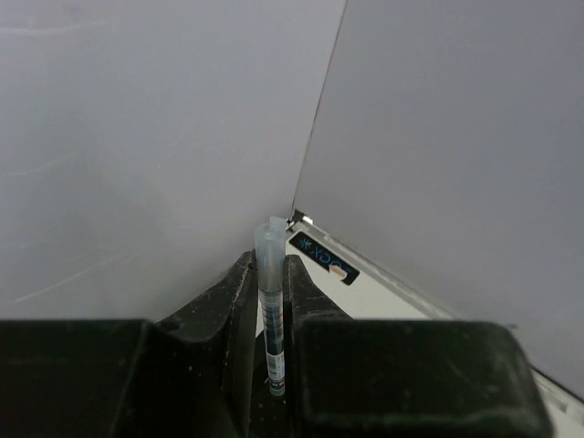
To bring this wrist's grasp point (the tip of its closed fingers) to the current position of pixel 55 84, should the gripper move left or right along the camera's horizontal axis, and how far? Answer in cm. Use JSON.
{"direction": "left", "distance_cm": 12.4}

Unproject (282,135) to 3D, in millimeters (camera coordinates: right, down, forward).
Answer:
(-3, -107, 441)

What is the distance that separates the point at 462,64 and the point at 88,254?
0.383 m

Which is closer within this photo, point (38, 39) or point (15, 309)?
point (38, 39)

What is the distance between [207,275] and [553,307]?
1.419 feet

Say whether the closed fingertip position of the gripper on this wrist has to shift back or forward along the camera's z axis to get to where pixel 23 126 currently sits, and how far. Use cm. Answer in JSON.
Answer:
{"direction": "forward", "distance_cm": 4.9}

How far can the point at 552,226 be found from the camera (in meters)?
0.373

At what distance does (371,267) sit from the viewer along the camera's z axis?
1.792ft

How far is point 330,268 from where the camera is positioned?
51.8cm

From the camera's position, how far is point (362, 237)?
21.59 inches

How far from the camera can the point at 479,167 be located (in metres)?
0.387

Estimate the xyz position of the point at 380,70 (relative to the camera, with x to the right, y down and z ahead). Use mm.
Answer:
(107, -169, 397)

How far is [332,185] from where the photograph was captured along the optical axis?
0.529 meters

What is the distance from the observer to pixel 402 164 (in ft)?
1.451

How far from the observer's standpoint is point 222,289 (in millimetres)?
101

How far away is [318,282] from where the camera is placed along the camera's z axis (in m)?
0.497

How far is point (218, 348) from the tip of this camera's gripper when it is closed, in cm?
8.5

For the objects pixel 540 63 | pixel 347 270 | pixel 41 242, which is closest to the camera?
pixel 41 242

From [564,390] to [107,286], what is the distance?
0.569 meters

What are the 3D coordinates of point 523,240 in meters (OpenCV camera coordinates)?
(0.268, 0.020, 0.399)

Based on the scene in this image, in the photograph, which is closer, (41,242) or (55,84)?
(55,84)

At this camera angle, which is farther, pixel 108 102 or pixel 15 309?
pixel 15 309

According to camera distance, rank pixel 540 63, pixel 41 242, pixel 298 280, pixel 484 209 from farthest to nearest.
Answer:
1. pixel 484 209
2. pixel 540 63
3. pixel 41 242
4. pixel 298 280

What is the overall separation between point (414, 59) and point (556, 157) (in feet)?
0.547

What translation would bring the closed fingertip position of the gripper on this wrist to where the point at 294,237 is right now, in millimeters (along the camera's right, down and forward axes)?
(19, 6, 396)

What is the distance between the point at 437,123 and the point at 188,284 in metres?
0.356

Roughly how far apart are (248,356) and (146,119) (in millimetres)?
213
